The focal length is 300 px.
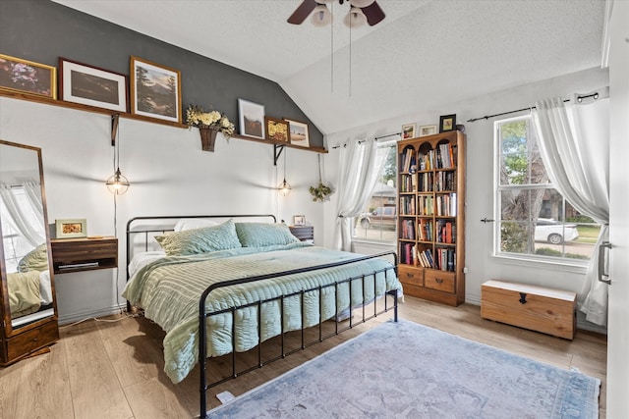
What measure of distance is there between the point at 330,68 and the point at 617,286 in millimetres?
3937

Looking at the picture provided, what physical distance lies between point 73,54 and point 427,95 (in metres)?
4.08

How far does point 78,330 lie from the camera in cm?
292

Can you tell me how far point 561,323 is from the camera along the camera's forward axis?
2.72m

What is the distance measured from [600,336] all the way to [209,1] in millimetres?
4924

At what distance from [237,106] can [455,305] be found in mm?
3953

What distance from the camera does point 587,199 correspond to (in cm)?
282

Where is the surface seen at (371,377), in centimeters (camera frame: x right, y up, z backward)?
(40, -118, -212)

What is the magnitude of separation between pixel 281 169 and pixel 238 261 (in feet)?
7.89

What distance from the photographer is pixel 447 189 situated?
12.3 ft

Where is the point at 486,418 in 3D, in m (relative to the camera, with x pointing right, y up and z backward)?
(0.97, -1.19, -1.71)

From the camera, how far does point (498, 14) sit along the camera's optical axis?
2.82 meters

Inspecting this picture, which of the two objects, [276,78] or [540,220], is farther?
[276,78]

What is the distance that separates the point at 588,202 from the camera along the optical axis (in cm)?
282

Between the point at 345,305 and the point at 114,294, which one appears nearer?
the point at 345,305

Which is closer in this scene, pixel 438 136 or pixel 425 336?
pixel 425 336

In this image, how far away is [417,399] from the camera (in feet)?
6.16

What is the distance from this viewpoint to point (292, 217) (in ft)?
16.6

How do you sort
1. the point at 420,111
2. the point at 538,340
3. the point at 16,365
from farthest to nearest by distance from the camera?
1. the point at 420,111
2. the point at 538,340
3. the point at 16,365

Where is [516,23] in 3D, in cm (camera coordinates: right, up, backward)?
(190, 175, -283)

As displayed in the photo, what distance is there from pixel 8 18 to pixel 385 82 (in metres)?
4.01

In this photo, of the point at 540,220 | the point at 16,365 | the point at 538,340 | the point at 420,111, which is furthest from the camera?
the point at 420,111

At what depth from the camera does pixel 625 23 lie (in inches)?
35.7
